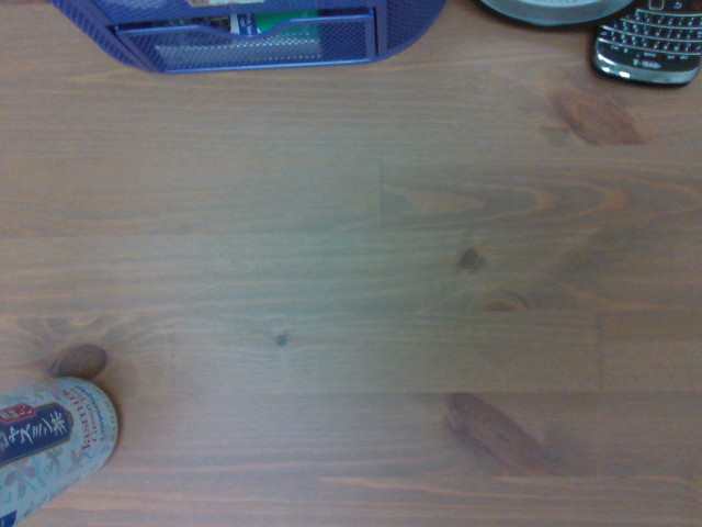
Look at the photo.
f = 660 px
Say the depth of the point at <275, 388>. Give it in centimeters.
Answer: 37.7 cm
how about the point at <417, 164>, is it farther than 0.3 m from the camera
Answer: yes
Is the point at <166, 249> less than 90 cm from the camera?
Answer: yes
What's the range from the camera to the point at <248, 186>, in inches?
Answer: 15.0 in
